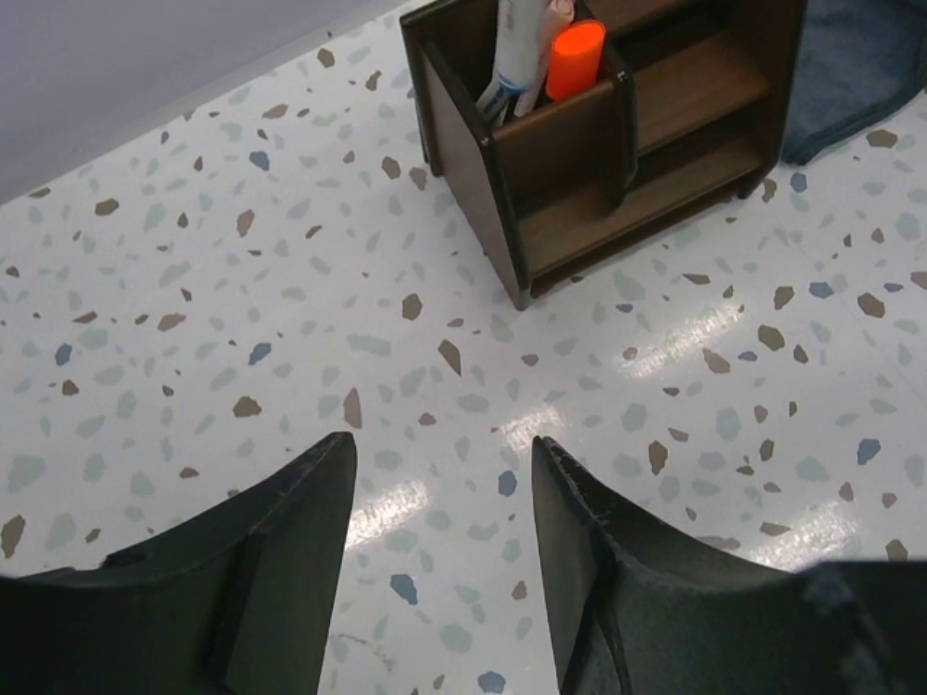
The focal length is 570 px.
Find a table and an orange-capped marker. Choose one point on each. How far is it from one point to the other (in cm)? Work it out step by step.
Table: at (217, 290), depth ≈ 40.6 cm
Orange-capped marker: at (575, 55), depth ≈ 26.2 cm
Gap in the image plane ≈ 25.0 cm
Depth gap = 40.6 − 26.2 = 14.4 cm
Total distance = √(gap in the image plane² + depth gap²) = √(25.0² + 14.4²) = 28.9 cm
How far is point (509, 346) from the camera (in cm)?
38.1
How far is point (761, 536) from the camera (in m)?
0.339
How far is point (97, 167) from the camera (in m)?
0.441
